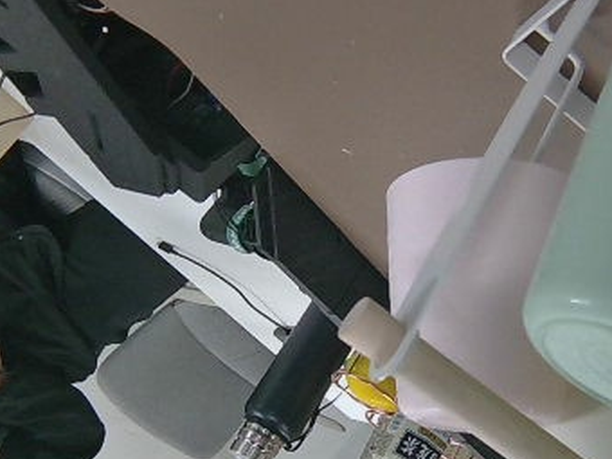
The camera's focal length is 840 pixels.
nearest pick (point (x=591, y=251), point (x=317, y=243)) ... Point (x=591, y=251).
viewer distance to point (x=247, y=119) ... 54.8cm.
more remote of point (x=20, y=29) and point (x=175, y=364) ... Point (x=175, y=364).
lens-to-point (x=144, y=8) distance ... 49.7cm.
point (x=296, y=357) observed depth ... 92.8cm.
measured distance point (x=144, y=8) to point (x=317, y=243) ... 19.8cm.
